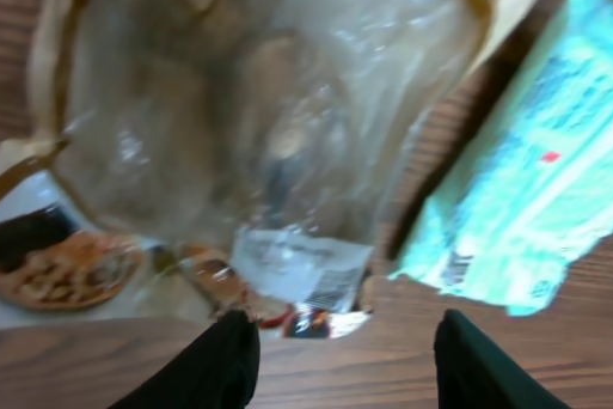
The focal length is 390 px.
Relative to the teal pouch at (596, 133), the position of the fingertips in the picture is lower.
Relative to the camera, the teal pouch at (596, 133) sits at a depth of 5.0 inches.
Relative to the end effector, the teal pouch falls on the right.
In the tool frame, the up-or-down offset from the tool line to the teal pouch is 1.4 inches up.
